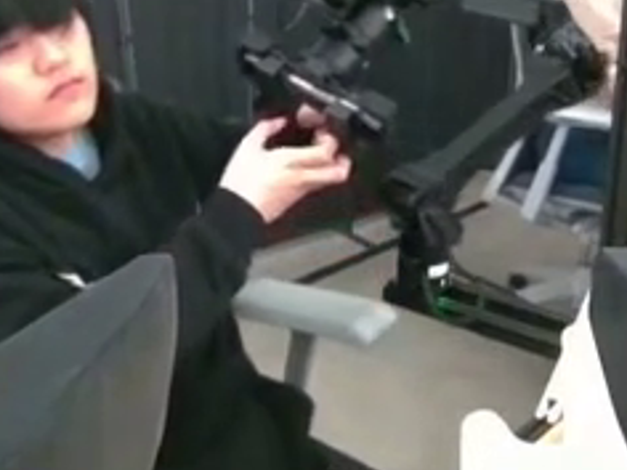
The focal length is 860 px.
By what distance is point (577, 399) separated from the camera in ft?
1.508

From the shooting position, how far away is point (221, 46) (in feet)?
9.131

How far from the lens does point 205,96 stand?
2.776 metres

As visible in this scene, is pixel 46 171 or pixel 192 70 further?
pixel 192 70

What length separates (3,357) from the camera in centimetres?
7.8

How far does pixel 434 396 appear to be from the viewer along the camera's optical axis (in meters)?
2.400

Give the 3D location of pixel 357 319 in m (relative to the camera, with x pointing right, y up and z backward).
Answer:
(0.047, -0.089, -0.927)

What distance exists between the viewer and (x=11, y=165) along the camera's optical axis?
74.8 cm

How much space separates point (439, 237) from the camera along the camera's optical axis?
97.5cm

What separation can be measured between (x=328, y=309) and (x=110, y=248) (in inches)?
10.59

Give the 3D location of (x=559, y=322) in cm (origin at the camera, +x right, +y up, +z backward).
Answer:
(26.1, -9.2, -92.2)

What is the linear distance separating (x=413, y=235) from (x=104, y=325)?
90.3 cm

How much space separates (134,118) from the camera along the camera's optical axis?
0.856 m

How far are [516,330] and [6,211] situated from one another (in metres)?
0.541

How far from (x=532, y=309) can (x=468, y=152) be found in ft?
0.622
